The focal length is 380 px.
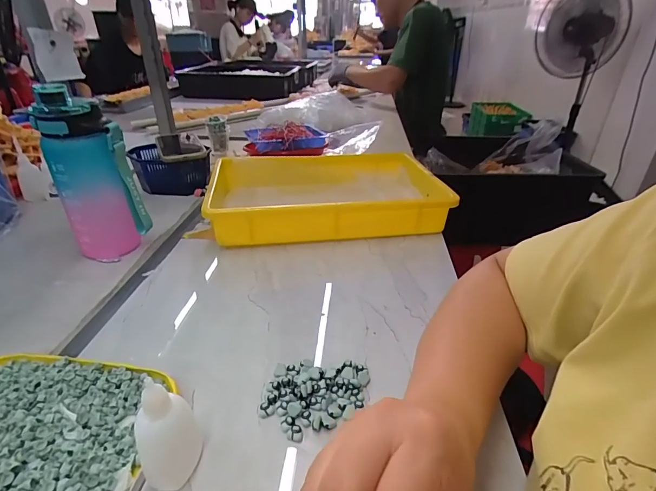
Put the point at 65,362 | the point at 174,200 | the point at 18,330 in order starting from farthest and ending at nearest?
the point at 174,200 → the point at 18,330 → the point at 65,362

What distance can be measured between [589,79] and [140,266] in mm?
2791

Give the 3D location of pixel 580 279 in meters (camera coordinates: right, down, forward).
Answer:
(0.175, 0.024, 0.260)

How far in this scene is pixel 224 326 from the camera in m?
0.406

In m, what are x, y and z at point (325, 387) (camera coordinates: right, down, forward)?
(-0.002, 0.124, 0.328)

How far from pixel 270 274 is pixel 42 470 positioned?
0.936 ft

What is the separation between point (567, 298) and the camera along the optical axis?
273mm

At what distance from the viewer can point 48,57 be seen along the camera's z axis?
613 millimetres

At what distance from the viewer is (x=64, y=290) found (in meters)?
0.457

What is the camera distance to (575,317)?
0.271 meters

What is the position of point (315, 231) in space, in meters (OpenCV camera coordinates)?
(-0.018, -0.020, 0.543)

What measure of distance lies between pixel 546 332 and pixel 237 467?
25.8 cm

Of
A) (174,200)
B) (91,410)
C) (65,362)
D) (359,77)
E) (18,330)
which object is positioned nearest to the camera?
(91,410)

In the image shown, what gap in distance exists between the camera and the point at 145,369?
342mm

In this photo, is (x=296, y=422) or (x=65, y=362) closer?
(x=296, y=422)

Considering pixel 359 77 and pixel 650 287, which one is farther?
pixel 359 77

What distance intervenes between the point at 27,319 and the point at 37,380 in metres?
0.134

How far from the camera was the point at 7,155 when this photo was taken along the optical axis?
0.704 metres

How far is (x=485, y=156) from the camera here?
1.373 metres

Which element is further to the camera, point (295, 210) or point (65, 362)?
point (295, 210)

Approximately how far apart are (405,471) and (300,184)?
0.627m

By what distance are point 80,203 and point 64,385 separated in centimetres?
24.8

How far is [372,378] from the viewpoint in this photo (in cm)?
34.8
